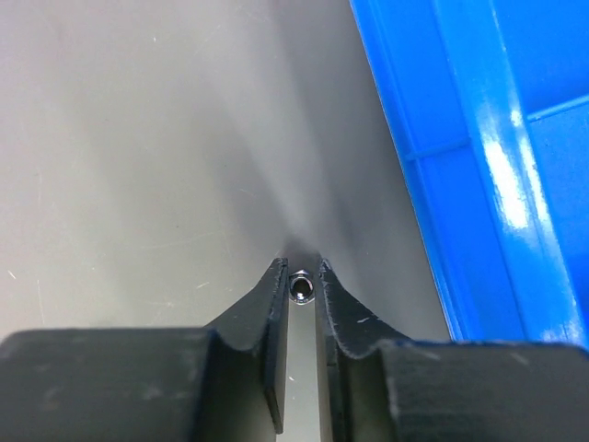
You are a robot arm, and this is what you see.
### The tiny silvery nut at (301, 287) — depth? Report lengths in inches. Use a full sentence.
Seen from the camera, the tiny silvery nut at (301, 287) lies at a depth of 6.0 in.

### What distance separates the tiny silvery nut at (301, 287) from pixel (37, 319)? Report lengths in inches. Use a full sentence.
A straight line from the tiny silvery nut at (301, 287) to pixel (37, 319) would be 4.8 in long.

### how far apart pixel (101, 97) and pixel (162, 290)
Report lengths in inches. Use a full sentence.
Pixel (162, 290) lies at a distance from pixel (101, 97) of about 3.4 in.

### Estimate depth: pixel (409, 176). Report lengths in inches. Use a full sentence.
The camera is separated from pixel (409, 176) by 5.4 in.

